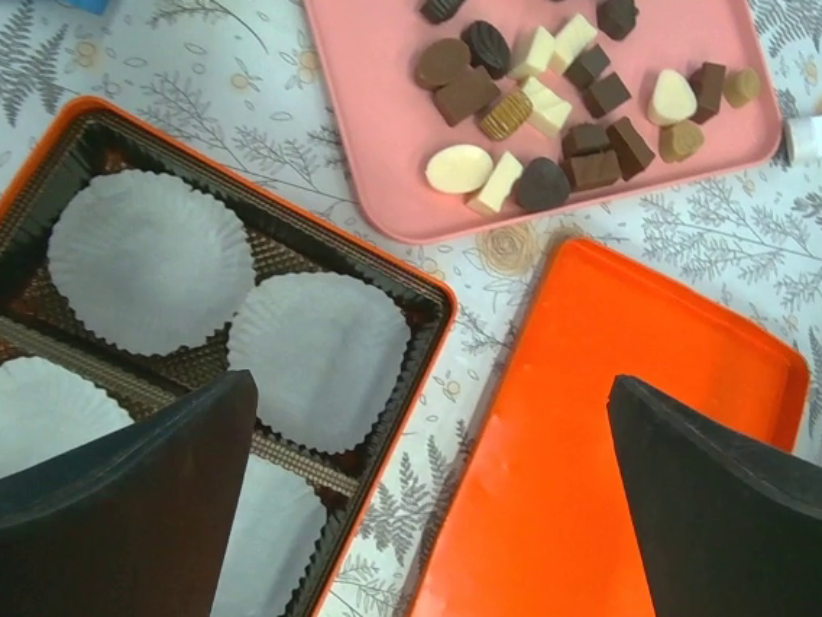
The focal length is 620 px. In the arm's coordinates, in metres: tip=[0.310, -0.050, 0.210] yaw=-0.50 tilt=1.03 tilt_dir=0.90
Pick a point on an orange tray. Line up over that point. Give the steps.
Orange tray: pixel (533, 585)
Spot straight below the gripper: (341, 392)
Gap right in the image: about 0.118 m
Gap up in the image: about -0.111 m
Image right, in the arm's axes = (cos(yaw), sin(yaw)) = (cos(-0.50), sin(-0.50)) = (0.878, -0.479)
Image up, in the arm's axes = (-sin(yaw), cos(yaw)) = (0.479, 0.878)
Move = gap right * image right + gap up * image up = 0.118 * (0.878, -0.479) + (-0.111) * (0.479, 0.878) = (0.050, -0.154) m
Target = tip + move = (0.310, -0.050) + (0.050, -0.154) = (0.360, -0.204) m
Length of the move = sqrt(0.050^2 + (-0.154)^2) = 0.162 m
Lined up to begin with (within 0.02 m)? 0.162 >= 0.02, so no
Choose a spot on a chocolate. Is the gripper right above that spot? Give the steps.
Chocolate: pixel (481, 36)
Spot straight below the gripper: (341, 392)
Gap right in the image: about 0.077 m
Gap up in the image: about 0.212 m
Image right, in the arm's axes = (cos(yaw), sin(yaw)) = (cos(-0.50), sin(-0.50)) = (0.878, -0.479)
Image up, in the arm's axes = (-sin(yaw), cos(yaw)) = (0.479, 0.878)
Move = gap right * image right + gap up * image up = 0.077 * (0.878, -0.479) + 0.212 * (0.479, 0.878) = (0.169, 0.149) m
Target = tip + move = (0.310, -0.050) + (0.169, 0.149) = (0.479, 0.099) m
Length of the move = sqrt(0.169^2 + 0.149^2) = 0.225 m
Lined up (within 0.02 m)? 0.225 >= 0.02, so no
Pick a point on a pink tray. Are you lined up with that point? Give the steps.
Pink tray: pixel (695, 29)
Spot straight below the gripper: (341, 392)
Gap right in the image: about 0.240 m
Gap up in the image: about 0.254 m
Image right, in the arm's axes = (cos(yaw), sin(yaw)) = (cos(-0.50), sin(-0.50)) = (0.878, -0.479)
Image up, in the arm's axes = (-sin(yaw), cos(yaw)) = (0.479, 0.878)
Move = gap right * image right + gap up * image up = 0.240 * (0.878, -0.479) + 0.254 * (0.479, 0.878) = (0.332, 0.108) m
Target = tip + move = (0.310, -0.050) + (0.332, 0.108) = (0.642, 0.058) m
Length of the move = sqrt(0.332^2 + 0.108^2) = 0.349 m
Lined up (within 0.02 m)? 0.349 >= 0.02, so no
